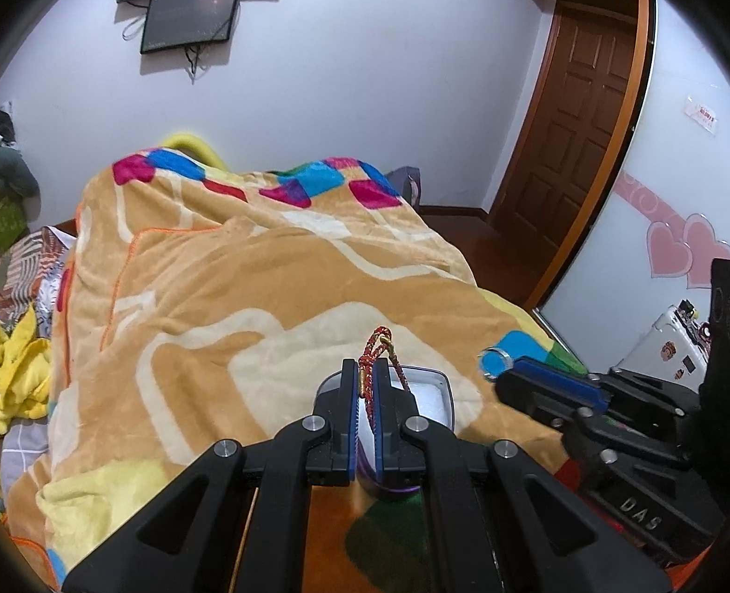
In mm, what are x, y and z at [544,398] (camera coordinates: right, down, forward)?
(79, 45, 102)

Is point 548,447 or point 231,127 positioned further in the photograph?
point 231,127

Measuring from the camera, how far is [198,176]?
19.16 inches

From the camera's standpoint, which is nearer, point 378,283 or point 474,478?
point 474,478

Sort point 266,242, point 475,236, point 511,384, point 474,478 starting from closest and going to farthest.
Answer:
point 474,478
point 511,384
point 266,242
point 475,236

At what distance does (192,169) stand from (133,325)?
0.43 meters

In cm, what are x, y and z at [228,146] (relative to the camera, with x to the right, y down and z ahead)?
(-63.2, -69.4, 108.3)

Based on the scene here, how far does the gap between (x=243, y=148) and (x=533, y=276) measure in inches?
73.07

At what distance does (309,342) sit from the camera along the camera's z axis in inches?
9.78

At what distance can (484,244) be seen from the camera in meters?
1.81

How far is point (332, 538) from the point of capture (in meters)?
0.13

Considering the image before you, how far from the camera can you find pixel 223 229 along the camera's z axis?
14.32 inches

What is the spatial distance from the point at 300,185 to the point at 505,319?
1.825 ft

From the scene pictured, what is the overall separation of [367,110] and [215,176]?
1.02 meters

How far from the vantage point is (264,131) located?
3.657 feet

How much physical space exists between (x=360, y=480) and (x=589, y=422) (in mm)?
140

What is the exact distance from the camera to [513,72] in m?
1.29

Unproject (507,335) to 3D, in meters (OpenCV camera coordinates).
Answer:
(0.162, 0.044, 0.295)

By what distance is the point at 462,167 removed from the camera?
1746mm

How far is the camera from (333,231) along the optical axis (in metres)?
0.55

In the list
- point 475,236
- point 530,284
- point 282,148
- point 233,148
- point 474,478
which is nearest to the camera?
point 474,478

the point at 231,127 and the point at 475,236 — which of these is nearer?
the point at 231,127

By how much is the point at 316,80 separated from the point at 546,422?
143.7 cm
